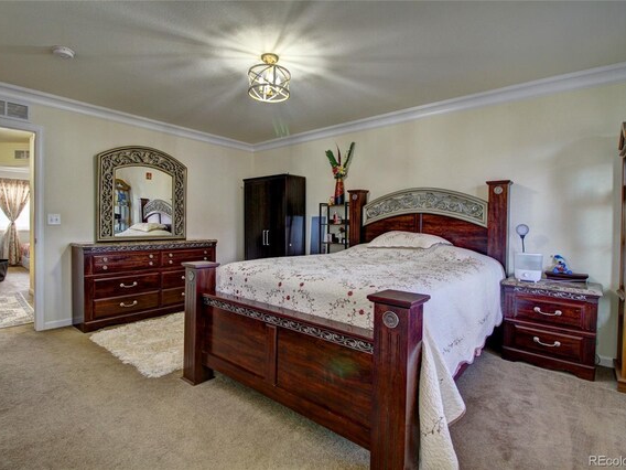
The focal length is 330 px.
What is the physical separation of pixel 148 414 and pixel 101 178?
3.30m

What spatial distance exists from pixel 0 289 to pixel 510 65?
325 inches

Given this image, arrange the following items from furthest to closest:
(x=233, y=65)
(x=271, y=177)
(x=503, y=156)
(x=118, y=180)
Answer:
(x=271, y=177) > (x=118, y=180) > (x=503, y=156) > (x=233, y=65)

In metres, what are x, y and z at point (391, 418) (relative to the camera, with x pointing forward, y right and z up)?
(1.54, 0.36, -0.84)

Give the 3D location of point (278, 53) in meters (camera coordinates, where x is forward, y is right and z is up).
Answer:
(2.85, -0.30, 1.54)

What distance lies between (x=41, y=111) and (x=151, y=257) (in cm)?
207

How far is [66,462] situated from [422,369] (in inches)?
74.3

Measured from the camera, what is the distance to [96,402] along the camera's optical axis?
232 centimetres

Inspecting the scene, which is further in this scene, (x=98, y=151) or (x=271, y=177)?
(x=271, y=177)

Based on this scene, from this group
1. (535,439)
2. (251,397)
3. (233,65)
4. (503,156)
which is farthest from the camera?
(503,156)

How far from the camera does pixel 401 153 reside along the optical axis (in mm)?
4380

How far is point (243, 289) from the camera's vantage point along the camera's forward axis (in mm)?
2485

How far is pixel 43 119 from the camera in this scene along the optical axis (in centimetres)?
383

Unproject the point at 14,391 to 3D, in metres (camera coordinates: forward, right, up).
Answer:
(2.44, -2.21, -1.16)

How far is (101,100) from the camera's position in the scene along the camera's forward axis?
3973 mm

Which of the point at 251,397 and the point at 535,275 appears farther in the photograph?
the point at 535,275

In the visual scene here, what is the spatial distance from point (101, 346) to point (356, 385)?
287 centimetres

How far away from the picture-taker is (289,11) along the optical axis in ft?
7.48

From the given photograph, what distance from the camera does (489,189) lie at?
356 centimetres

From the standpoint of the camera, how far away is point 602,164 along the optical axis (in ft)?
10.3

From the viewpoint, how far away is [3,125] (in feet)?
11.7

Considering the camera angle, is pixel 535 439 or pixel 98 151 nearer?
pixel 535 439

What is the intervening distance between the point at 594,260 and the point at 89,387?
4453 millimetres
